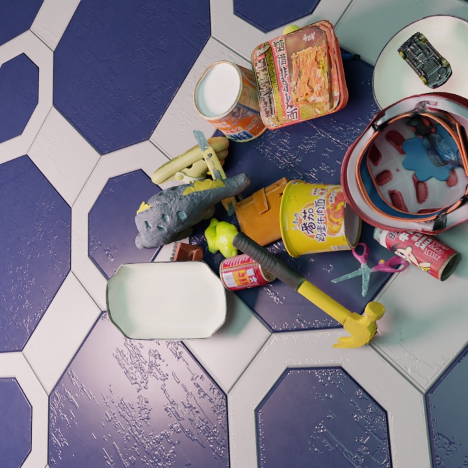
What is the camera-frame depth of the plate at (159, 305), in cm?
121.1
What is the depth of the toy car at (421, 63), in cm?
96.9
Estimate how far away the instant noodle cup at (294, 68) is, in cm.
110.6
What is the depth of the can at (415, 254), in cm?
96.7
